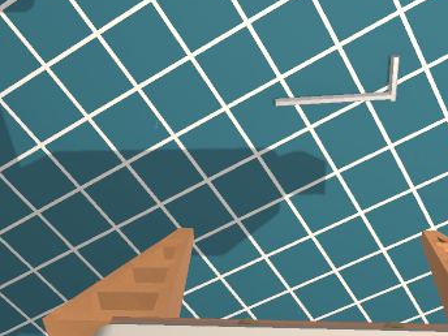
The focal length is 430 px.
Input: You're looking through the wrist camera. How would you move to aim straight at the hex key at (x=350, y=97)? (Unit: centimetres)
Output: right: 3.1cm / up: 0.9cm
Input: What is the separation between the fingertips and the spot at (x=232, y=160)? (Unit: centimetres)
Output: about 11.0cm
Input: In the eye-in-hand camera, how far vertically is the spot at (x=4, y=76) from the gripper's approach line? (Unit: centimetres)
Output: up: 2.0cm
